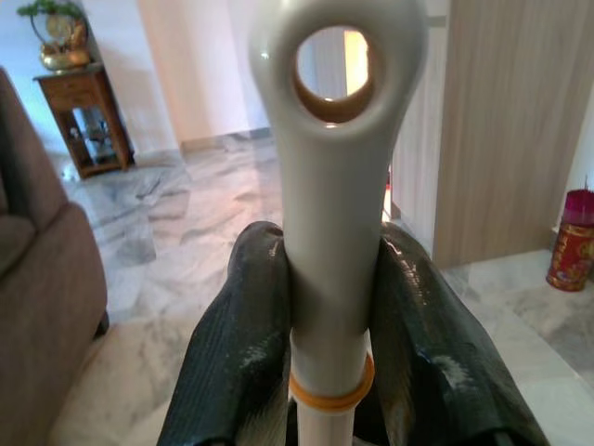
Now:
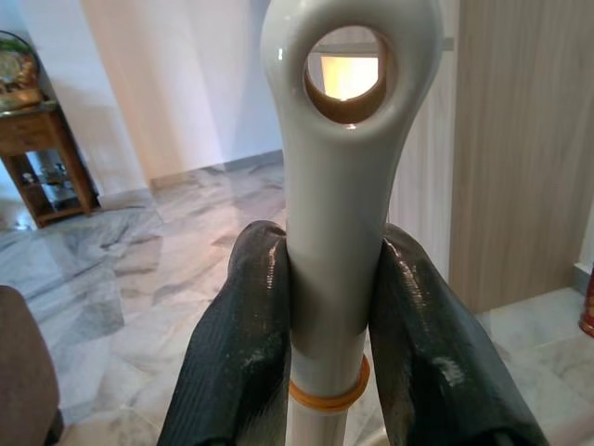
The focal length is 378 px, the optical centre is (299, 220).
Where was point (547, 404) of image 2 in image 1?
[502, 332]
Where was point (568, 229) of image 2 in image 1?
[545, 195]
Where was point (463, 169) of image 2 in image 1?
[450, 132]
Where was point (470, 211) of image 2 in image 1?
[455, 170]
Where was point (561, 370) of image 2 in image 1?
[521, 310]
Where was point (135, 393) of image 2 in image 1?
[164, 306]
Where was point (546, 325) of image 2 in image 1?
[517, 277]
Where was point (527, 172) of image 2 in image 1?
[508, 139]
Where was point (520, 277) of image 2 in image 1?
[499, 235]
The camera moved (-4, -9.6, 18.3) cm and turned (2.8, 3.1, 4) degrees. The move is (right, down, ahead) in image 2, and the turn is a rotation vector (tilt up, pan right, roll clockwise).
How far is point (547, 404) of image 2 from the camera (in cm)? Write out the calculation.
Match in image 1: (502, 332)
Lens distortion: small
Without the rotation = (502, 332) rotated by (-2.8, -3.1, -4) degrees = (487, 335)
Parallax in y = 335 - 404 = -69 px
Pixels from centre = 335 - 220 = 115 px
Depth = (focal length × move down - pixels from centre × move ahead) / parallax = (378 × (-9.6) - 115 × 18.3) / (-69) = (-3628.8 - 2104.5) / (-69) = -5733.3 / (-69) = 83.1 cm
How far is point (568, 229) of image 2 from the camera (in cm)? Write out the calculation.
Match in image 1: (545, 195)
Lens distortion: small
Without the rotation = (545, 195) rotated by (-2.8, -3.1, -4) degrees = (515, 198)
Parallax in x = 515 - 568 = -53 px
Pixels from centre = 515 - 299 = 216 px
Depth = (focal length × move right - pixels from centre × move ahead) / parallax = (378 × (-4) - 216 × 18.3) / (-53) = (-1512 - 3952.8) / (-53) = -5464.8 / (-53) = 103.1 cm
